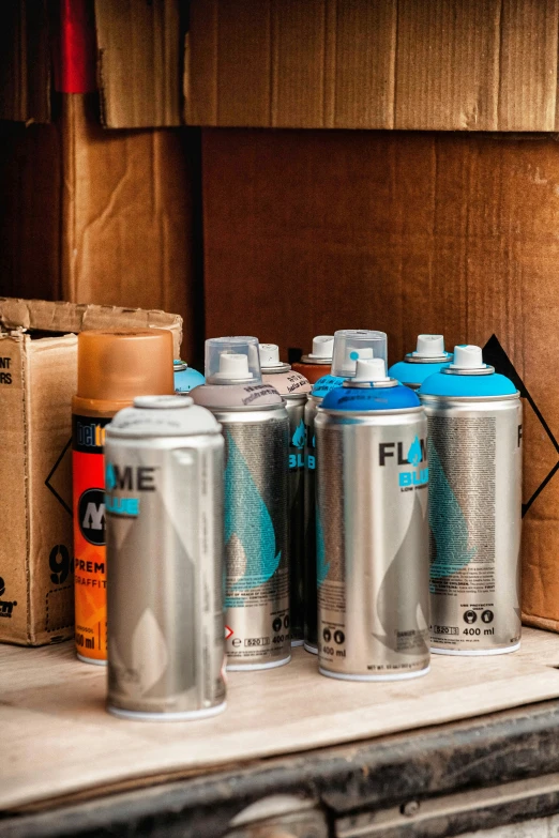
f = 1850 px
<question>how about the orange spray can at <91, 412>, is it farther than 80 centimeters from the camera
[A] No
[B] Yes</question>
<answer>B</answer>
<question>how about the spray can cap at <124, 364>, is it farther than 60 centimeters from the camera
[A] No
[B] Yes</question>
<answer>B</answer>
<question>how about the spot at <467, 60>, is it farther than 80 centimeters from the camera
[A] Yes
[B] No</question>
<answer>A</answer>
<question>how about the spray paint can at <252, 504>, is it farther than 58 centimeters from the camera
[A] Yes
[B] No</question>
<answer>A</answer>
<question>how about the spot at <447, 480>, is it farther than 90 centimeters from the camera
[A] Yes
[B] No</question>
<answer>A</answer>
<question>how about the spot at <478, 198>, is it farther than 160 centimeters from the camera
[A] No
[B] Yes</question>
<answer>A</answer>
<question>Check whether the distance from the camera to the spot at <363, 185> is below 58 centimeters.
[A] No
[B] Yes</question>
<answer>A</answer>
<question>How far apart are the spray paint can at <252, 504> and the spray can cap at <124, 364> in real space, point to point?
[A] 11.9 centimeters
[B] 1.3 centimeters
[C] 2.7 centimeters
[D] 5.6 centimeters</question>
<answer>A</answer>
